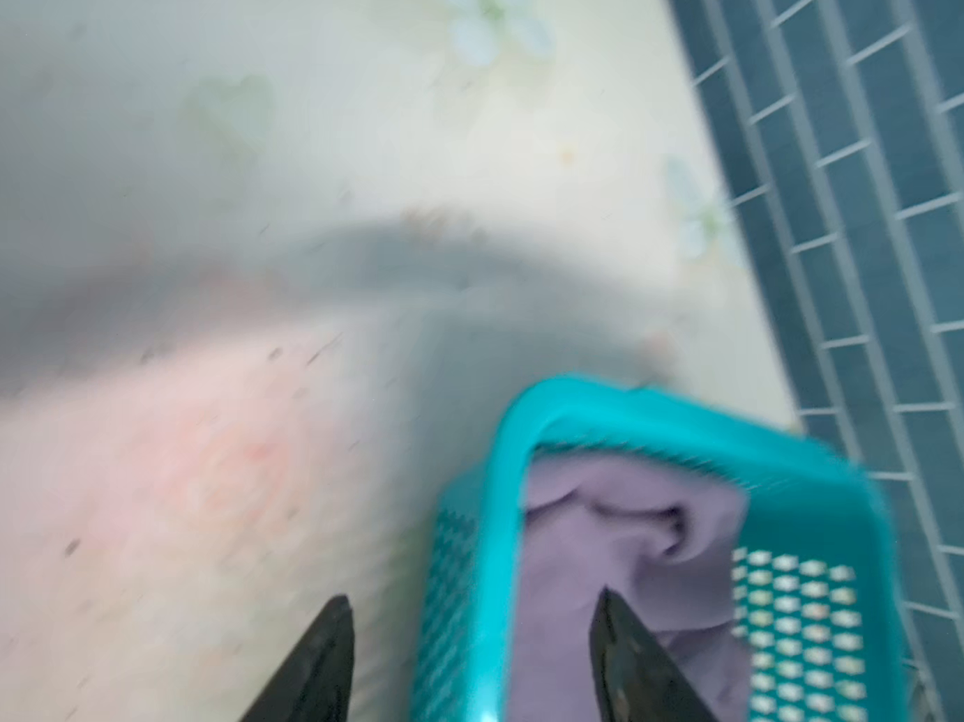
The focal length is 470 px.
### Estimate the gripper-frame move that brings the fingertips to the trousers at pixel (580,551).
5.1 cm to the right, 9.0 cm down, 8.9 cm forward.

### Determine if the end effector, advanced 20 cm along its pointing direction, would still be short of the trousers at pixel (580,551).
No.

